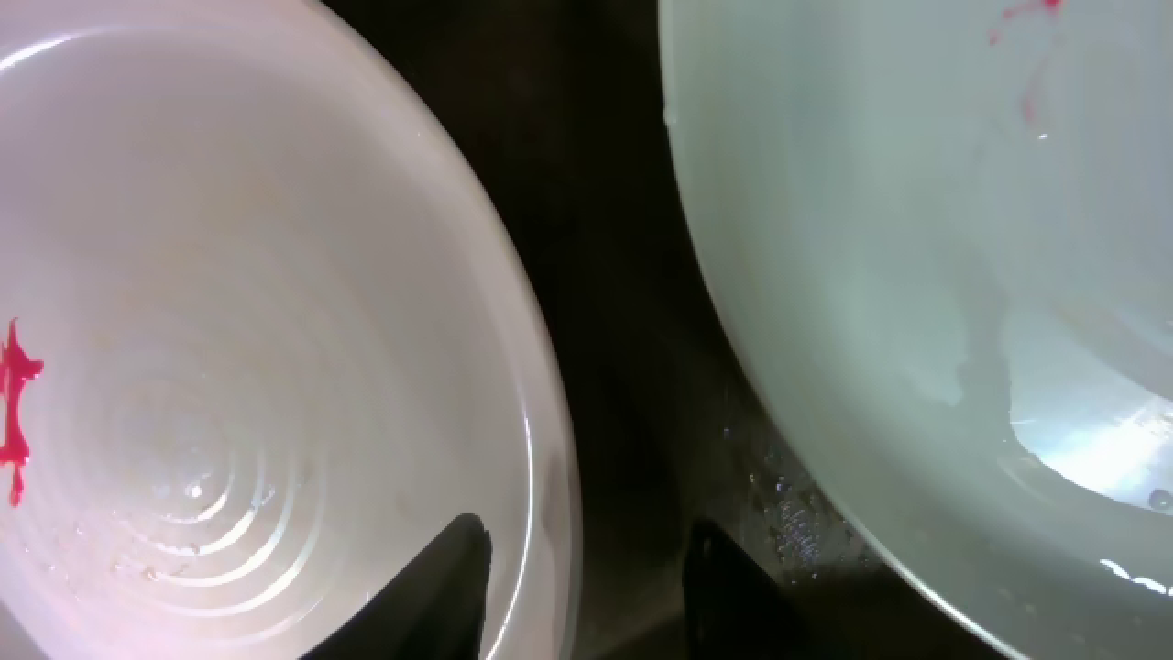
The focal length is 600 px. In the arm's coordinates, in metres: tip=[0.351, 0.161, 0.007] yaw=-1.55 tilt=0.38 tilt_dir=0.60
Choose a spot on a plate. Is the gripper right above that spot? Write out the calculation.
Plate: pixel (290, 402)
Spot straight below the gripper: (595, 514)
Error right in the picture ≈ -0.063 m
Error up in the picture ≈ 0.016 m
Picture right, in the arm's axes = (cos(yaw), sin(yaw)) = (cos(-1.55), sin(-1.55)) = (0.021, -1.000)
Picture up, in the arm's axes = (-sin(yaw), cos(yaw)) = (1.000, 0.021)
Move = error right · picture right + error up · picture up = -0.063 · (0.021, -1.000) + 0.016 · (1.000, 0.021) = (0.015, 0.063) m
New position = tip + move = (0.351, 0.161) + (0.015, 0.063) = (0.366, 0.224) m
Distance to move = √(0.015² + 0.063²) = 0.065 m
Lined up (within 0.02 m)? 0.065 ≥ 0.02, so no
